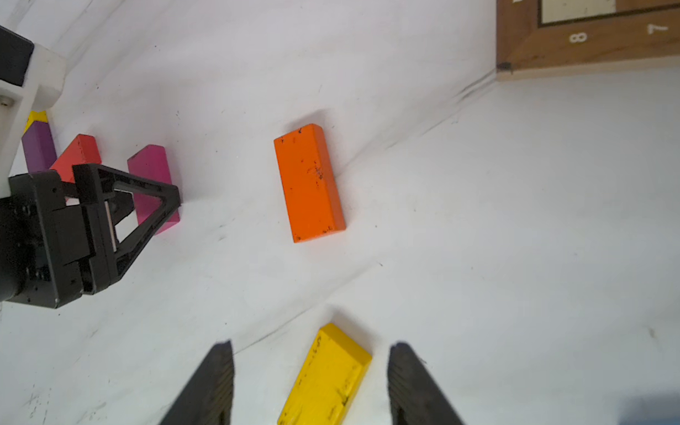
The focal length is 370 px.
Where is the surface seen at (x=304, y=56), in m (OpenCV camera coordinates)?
(-0.024, -0.096, 0.230)

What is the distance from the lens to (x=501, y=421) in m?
0.190

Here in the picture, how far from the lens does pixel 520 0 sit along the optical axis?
16.8cm

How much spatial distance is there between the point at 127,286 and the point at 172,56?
0.179 meters

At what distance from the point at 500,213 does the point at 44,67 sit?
25.8 centimetres

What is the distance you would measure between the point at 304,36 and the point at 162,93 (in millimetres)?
136

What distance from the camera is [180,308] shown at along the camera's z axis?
10.77 inches

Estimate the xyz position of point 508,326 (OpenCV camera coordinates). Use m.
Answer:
(0.077, 0.048, 0.188)

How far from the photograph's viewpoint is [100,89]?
31.9cm

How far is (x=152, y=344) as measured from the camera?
285 mm

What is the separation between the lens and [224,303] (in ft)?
0.843

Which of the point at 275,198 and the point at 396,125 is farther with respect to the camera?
the point at 275,198

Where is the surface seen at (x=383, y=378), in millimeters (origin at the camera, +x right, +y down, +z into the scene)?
(22, 80, 212)

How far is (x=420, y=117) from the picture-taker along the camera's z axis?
202 mm

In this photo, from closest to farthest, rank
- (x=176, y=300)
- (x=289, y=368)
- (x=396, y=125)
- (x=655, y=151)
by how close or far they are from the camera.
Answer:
(x=655, y=151) < (x=396, y=125) < (x=289, y=368) < (x=176, y=300)

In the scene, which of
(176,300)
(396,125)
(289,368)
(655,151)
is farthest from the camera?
(176,300)

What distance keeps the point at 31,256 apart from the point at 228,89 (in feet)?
0.494

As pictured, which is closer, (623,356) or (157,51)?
(623,356)

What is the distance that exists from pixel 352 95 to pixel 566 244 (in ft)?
0.419

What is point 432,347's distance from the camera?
0.662ft

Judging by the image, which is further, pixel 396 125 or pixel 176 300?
pixel 176 300

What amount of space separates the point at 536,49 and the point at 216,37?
0.213 meters

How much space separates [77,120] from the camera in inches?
13.10
